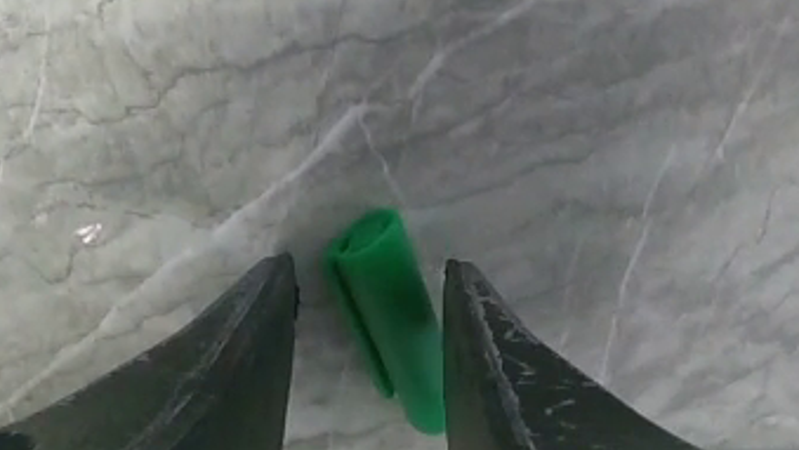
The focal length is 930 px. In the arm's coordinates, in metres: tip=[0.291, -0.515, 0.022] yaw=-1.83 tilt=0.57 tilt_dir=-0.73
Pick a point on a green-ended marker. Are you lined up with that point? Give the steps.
Green-ended marker: pixel (373, 274)
Going straight down, the gripper lands at: (368, 277)
Offset right in the picture ≈ 0.001 m
Offset up in the picture ≈ 0.000 m
Picture right, in the arm's axes = (cos(yaw), sin(yaw)) = (cos(-1.83), sin(-1.83)) = (-0.256, -0.967)
Picture up, in the arm's axes = (-sin(yaw), cos(yaw)) = (0.967, -0.256)
Move = offset right × picture right + offset up × picture up = 0.001 × (-0.256, -0.967) + 0.000 × (0.967, -0.256) = (0.000, -0.001) m
Target = tip + move = (0.291, -0.515) + (0.000, -0.001) = (0.291, -0.516) m
Length of the move = √(0.000² + (-0.001)²) = 0.001 m
Lined up (within 0.02 m)? 0.001 < 0.02, so yes
